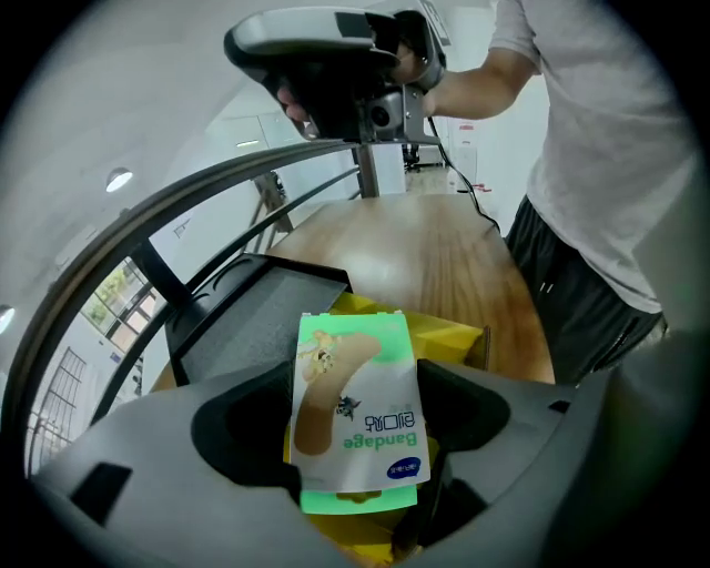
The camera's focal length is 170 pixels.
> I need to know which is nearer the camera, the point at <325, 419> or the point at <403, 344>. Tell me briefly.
The point at <325, 419>, I think.
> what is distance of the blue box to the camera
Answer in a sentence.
I can't spot any blue box.
